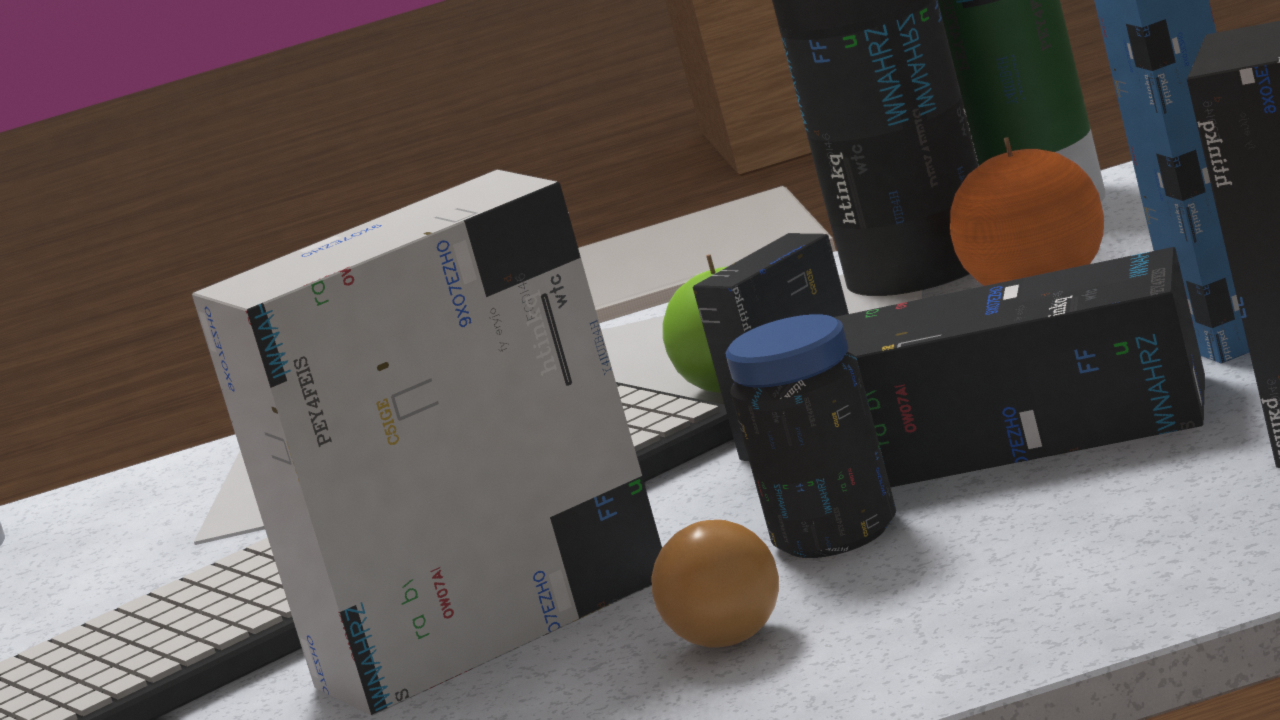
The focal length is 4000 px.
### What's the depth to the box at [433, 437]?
181 cm

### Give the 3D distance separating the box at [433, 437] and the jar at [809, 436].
17 cm

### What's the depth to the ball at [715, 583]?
175 cm

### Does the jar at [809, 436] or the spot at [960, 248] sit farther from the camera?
The spot at [960, 248]

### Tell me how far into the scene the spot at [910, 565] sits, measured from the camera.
182 cm

